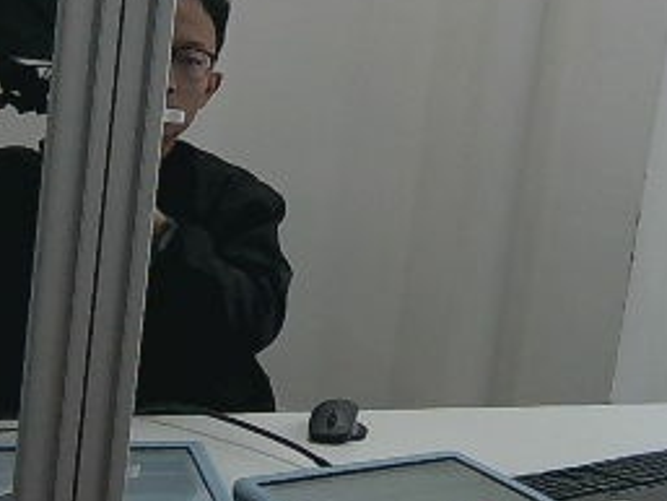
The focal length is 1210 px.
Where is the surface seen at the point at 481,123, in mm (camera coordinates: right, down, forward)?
(344, -296, 2796)

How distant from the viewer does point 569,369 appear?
8.616ft

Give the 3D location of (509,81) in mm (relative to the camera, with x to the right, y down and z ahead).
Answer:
(405, -387, 2759)

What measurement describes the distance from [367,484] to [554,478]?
24.9 cm

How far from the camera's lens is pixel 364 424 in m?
1.586

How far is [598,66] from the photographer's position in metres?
2.611

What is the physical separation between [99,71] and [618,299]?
6.548 ft

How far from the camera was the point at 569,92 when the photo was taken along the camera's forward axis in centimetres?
267.4

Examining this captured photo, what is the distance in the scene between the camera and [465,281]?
111.31 inches

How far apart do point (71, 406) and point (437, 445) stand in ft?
2.833

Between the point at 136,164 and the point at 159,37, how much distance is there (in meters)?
0.074

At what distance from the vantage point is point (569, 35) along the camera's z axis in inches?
105.56

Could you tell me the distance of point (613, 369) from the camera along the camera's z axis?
8.316 feet

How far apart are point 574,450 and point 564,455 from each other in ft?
0.129

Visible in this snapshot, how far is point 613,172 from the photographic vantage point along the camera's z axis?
2.555 m

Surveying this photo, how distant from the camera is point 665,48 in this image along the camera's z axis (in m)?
2.451

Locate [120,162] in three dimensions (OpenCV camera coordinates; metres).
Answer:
(-0.122, -0.051, 0.697)

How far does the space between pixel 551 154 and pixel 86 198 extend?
2.124 m
